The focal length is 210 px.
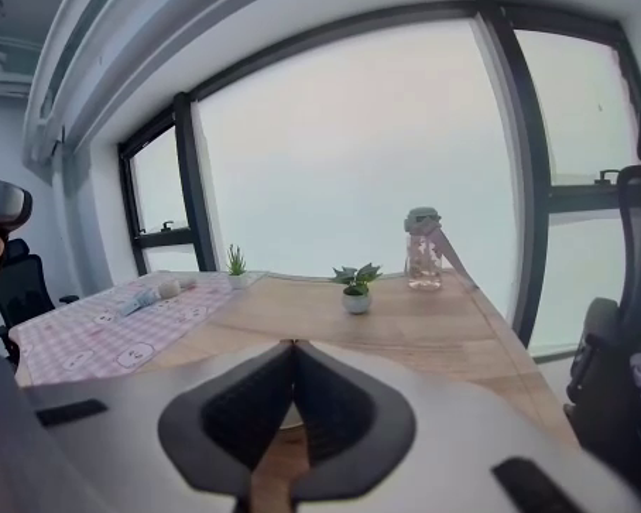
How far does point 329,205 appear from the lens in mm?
959

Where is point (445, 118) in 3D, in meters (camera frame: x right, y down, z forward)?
(0.525, -0.544, 0.711)

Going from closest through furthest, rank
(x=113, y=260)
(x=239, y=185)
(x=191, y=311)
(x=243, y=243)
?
(x=191, y=311) < (x=239, y=185) < (x=243, y=243) < (x=113, y=260)

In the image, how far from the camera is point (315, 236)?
102.1cm

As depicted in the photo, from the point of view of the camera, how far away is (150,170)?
4.146 ft

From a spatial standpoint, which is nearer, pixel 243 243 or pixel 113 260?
pixel 243 243

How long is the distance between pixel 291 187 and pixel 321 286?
59.2 centimetres

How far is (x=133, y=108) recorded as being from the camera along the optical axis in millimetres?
872

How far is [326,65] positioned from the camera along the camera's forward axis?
77.3 cm

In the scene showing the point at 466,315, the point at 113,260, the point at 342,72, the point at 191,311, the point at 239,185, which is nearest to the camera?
the point at 466,315

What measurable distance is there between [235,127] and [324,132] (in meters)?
0.528

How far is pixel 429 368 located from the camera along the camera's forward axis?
0.872 ft

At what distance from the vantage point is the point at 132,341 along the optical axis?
0.360 metres

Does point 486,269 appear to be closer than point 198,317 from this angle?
No

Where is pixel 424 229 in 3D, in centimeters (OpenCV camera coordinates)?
(22.2, -5.4, 43.6)

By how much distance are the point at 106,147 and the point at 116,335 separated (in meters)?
1.876

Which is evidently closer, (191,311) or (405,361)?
(405,361)

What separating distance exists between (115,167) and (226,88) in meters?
1.286

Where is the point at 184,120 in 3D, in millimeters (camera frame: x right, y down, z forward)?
(-809, -814, 973)

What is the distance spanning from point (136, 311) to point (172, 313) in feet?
0.515

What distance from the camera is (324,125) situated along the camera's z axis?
863 millimetres

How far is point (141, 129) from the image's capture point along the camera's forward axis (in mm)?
1142

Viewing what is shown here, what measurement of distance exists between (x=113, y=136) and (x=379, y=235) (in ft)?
6.915
